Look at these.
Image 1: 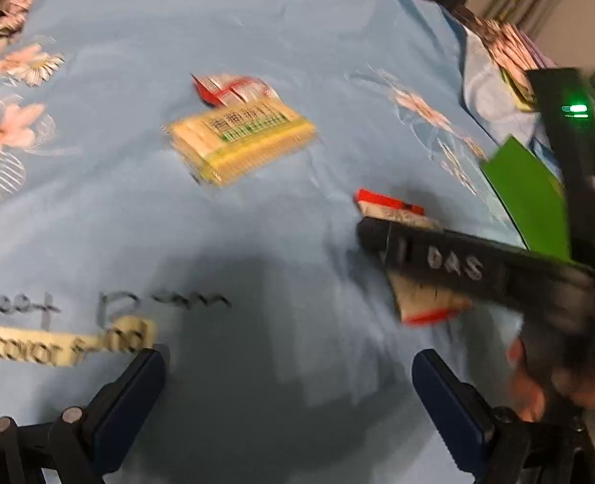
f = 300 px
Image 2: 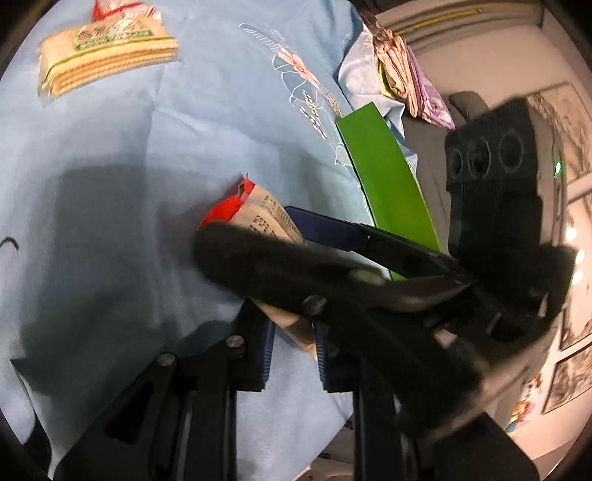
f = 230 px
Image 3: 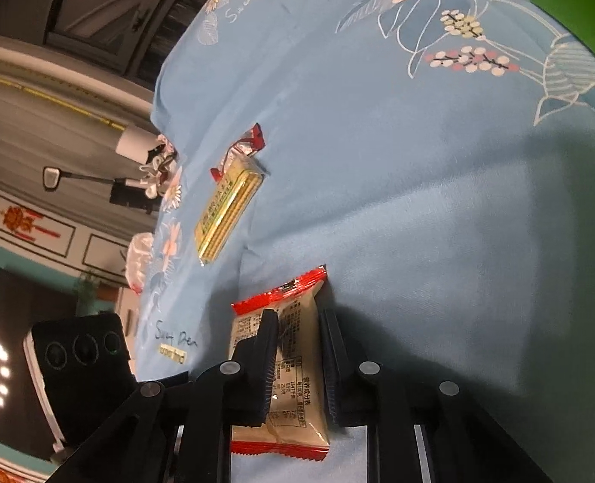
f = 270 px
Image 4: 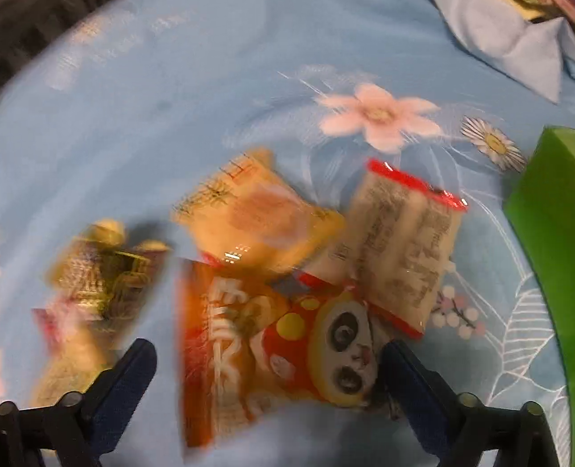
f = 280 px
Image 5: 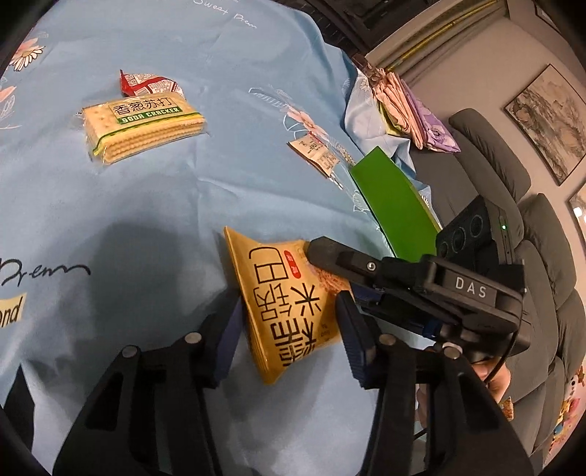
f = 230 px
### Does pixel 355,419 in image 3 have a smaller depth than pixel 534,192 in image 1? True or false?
true

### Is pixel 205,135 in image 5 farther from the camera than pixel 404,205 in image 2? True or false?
false

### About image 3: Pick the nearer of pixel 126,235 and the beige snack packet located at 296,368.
beige snack packet located at 296,368

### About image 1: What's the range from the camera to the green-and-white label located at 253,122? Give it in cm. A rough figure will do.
20

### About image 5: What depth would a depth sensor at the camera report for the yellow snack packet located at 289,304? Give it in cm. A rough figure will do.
11

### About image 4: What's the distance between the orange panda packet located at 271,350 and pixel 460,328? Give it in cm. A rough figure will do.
10

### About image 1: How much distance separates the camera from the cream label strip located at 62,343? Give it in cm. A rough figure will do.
9

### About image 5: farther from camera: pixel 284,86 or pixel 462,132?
pixel 462,132

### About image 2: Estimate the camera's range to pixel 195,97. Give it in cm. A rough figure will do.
12

